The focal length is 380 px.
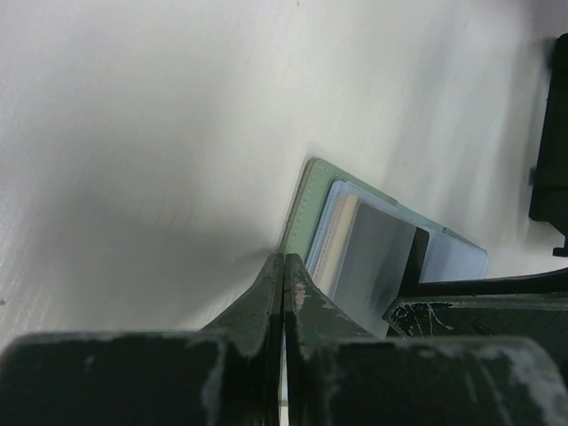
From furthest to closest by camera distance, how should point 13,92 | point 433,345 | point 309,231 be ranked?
point 309,231 → point 13,92 → point 433,345

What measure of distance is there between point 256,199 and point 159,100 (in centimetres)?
4.9

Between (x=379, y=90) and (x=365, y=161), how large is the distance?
35 millimetres

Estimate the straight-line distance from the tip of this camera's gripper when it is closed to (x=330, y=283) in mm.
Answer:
28

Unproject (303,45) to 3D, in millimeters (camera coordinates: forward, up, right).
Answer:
(155, 68, 8)

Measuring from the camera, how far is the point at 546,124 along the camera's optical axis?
28.7cm

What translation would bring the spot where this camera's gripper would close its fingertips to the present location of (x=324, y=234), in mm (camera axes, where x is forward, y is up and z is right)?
(13, 10, 17)

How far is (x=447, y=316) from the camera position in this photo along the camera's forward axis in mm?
158

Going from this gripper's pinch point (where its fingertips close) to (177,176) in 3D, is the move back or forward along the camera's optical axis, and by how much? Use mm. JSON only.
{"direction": "back", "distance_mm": 20}

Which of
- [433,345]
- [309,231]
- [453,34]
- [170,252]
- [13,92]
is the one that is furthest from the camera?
[453,34]

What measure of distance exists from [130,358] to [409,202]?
187 mm

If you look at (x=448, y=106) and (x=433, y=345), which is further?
(x=448, y=106)

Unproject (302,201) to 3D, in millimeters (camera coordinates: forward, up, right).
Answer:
(159, 5, 8)

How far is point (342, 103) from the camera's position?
169 mm

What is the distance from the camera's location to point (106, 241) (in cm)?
11.8

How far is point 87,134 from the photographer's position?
11.3 centimetres

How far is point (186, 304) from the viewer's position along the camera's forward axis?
13.5 centimetres

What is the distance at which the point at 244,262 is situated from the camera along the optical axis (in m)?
0.15

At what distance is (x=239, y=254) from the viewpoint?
145 millimetres

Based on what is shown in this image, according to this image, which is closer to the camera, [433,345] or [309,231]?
[433,345]

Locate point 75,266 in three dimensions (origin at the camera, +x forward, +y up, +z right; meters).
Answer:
(0.114, -0.016, -0.062)

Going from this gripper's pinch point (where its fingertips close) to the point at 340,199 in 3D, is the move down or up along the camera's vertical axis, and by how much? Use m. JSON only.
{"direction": "up", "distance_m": 0.025}

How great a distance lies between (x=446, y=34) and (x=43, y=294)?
0.733 ft

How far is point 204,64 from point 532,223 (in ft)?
0.91

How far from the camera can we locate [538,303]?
0.14 meters

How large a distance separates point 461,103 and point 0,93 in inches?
8.62

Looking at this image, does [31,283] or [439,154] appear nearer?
[31,283]
